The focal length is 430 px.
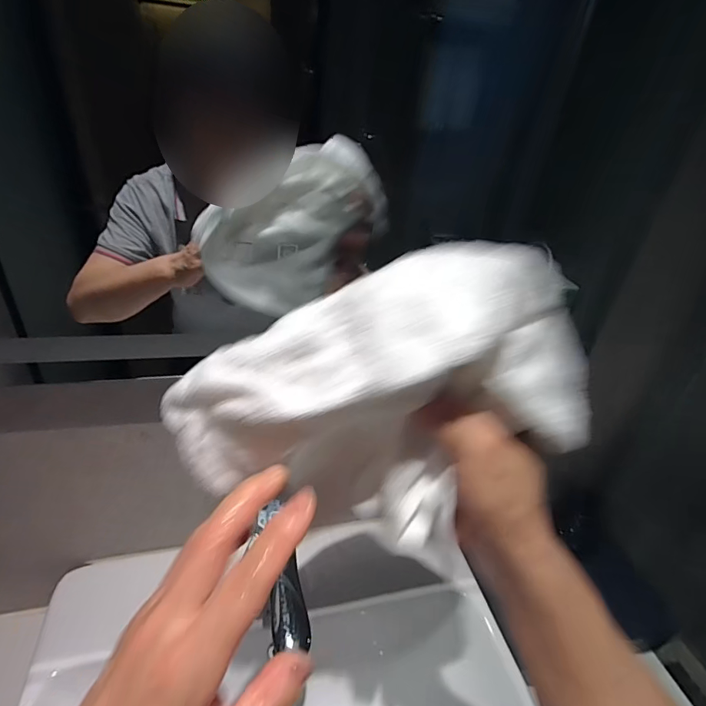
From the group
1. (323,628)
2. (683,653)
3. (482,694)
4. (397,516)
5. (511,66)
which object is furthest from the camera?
(511,66)

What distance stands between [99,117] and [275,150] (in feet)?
3.19

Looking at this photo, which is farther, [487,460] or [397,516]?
[397,516]

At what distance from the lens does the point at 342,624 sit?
1.917 ft

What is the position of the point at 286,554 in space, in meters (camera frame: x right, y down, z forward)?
(-0.030, 0.090, 0.190)

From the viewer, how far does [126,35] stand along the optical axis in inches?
55.25

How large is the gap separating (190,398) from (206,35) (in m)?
0.64

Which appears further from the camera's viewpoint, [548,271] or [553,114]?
[553,114]

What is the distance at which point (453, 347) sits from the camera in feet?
0.66

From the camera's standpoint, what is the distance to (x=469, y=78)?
2009 millimetres

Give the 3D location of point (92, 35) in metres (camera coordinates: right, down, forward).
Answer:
(-0.765, -0.930, 1.263)

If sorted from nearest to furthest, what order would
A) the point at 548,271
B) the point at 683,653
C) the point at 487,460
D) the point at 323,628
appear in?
the point at 548,271
the point at 487,460
the point at 323,628
the point at 683,653

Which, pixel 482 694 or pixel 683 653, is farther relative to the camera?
pixel 683 653

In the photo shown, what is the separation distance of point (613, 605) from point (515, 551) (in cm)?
56.5

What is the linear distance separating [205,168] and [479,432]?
2.234 feet

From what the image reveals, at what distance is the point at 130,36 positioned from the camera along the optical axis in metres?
1.42

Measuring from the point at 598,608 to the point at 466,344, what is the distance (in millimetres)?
179

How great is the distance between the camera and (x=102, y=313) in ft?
2.31

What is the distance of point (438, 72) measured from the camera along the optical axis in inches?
81.77

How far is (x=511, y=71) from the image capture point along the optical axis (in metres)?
1.88

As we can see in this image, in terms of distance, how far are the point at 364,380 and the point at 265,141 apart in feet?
2.18

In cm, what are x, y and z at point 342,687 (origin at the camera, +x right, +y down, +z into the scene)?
(-1.4, 43.4, 55.1)

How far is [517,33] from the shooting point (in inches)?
71.84
